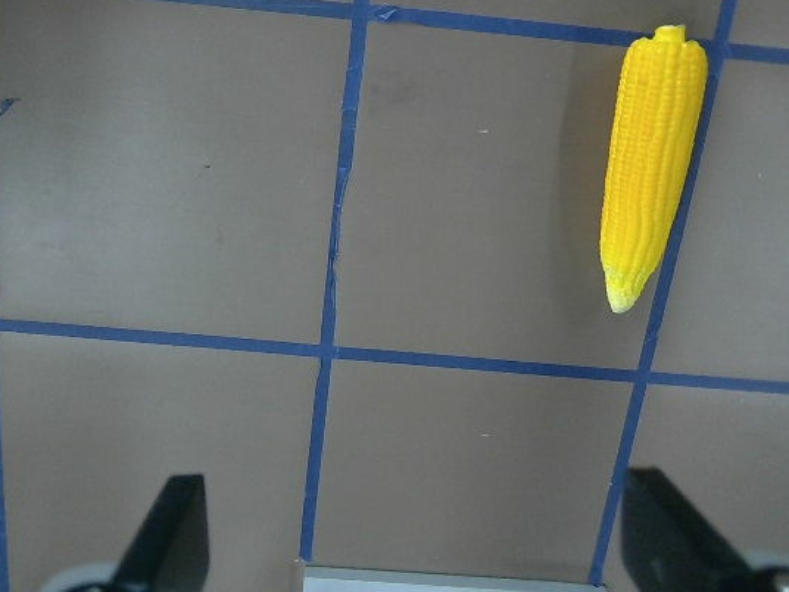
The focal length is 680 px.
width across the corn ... 1.8 inches.
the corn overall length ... 7.3 inches.
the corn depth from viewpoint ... 16.0 inches.
